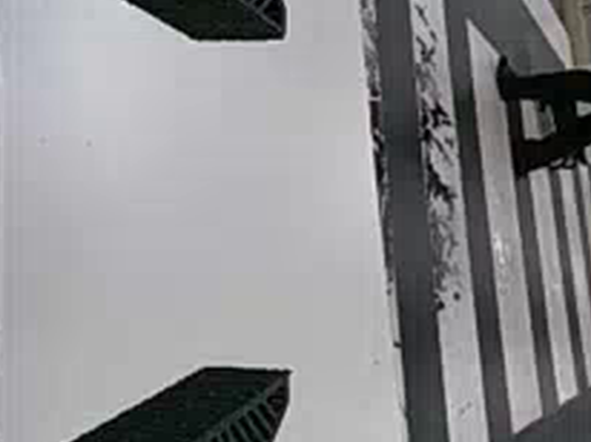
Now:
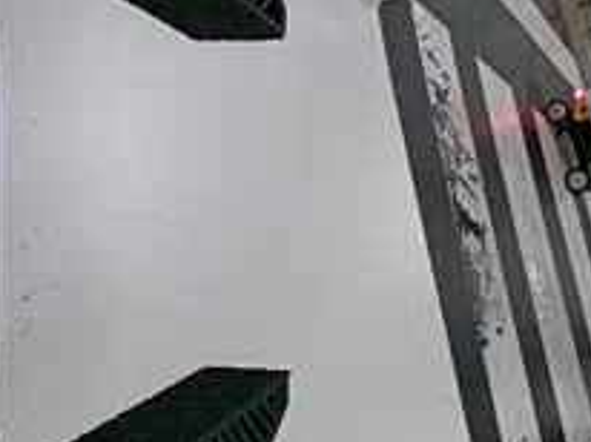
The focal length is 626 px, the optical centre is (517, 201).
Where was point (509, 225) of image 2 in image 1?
[479, 193]
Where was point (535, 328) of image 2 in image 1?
[492, 296]
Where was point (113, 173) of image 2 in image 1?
[49, 99]
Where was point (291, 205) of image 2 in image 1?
[239, 151]
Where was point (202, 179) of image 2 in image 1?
[146, 115]
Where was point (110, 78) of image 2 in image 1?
[56, 1]
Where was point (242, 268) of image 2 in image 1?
[179, 209]
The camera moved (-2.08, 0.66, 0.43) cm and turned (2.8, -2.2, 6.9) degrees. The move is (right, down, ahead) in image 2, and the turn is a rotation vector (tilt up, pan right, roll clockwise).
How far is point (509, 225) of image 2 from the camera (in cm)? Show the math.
Match in image 1: (479, 193)
Lens distortion: small
Corrected for the turn = (479, 193) rotated by (-2.8, 2.2, -6.9) degrees = (504, 227)
Disparity in x = 504 - 509 = -5 px, too small to triangulate
Depth ≈ 323.9 cm
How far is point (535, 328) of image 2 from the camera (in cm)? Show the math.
Match in image 1: (492, 296)
Lens distortion: small
Corrected for the turn = (492, 296) rotated by (-2.8, 2.2, -6.9) degrees = (529, 328)
Disparity in x = 529 - 535 = -6 px, too small to triangulate
Depth ≈ 310.1 cm
